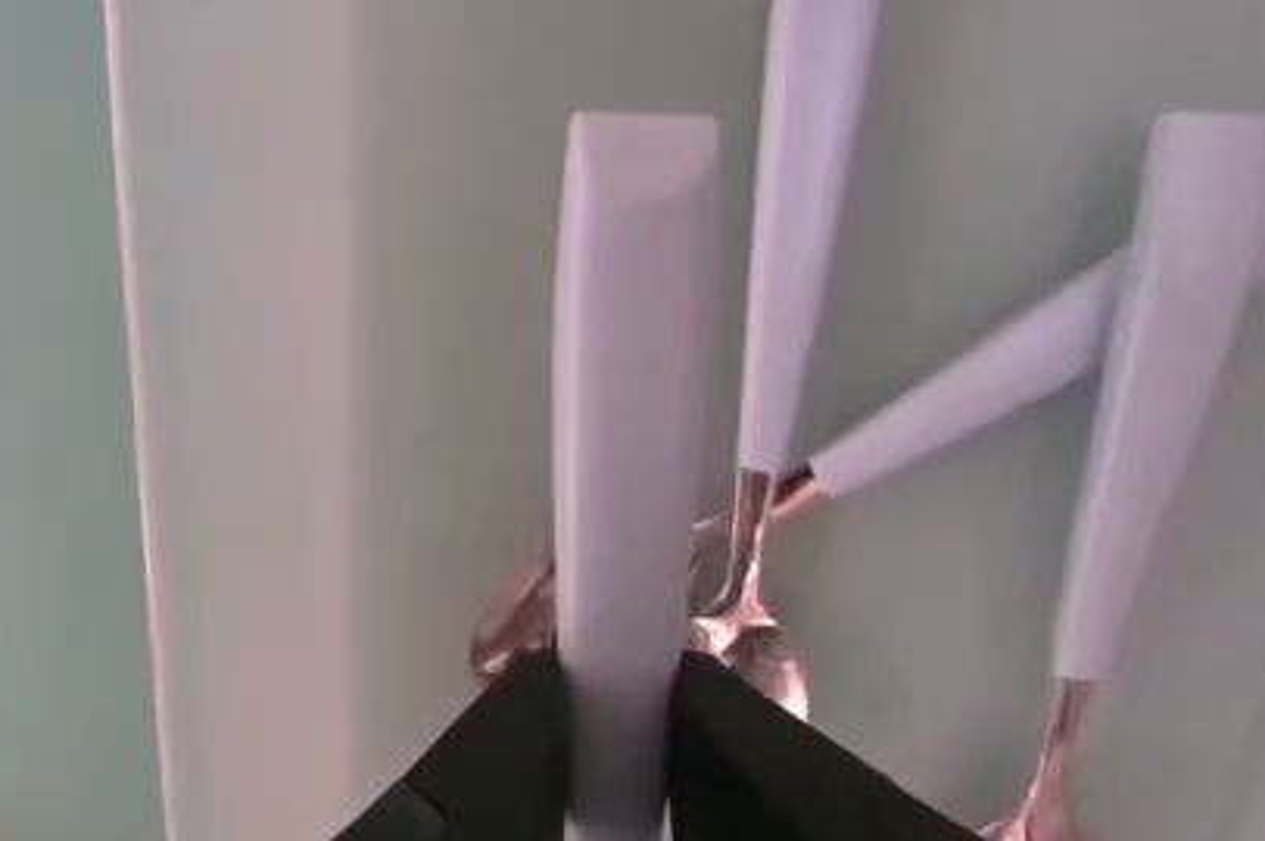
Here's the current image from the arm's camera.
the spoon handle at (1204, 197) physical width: 0.016 m
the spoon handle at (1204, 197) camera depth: 0.146 m
